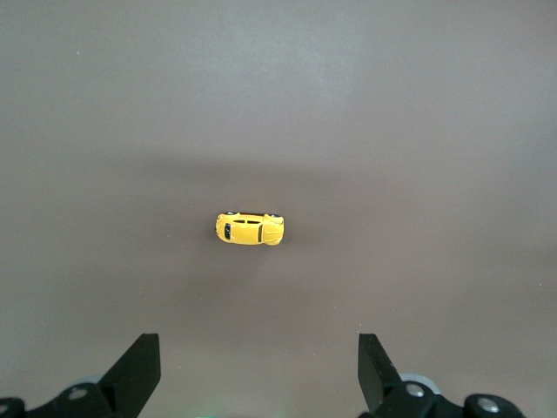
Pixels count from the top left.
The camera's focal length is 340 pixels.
How far is pixel <477, 234> from me, looking through this camera? A rough figure will do. 58 centimeters
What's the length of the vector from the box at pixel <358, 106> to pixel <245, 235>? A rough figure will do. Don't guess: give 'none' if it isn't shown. none
Estimate how far from the lens the car is. A rough figure will do. Don't guess: give 'none' if it isn't shown. 51 centimeters
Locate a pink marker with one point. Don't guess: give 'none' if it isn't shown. none
How far is pixel <50, 133> away from pixel <61, 307>? A rough figure will do. 29 centimeters
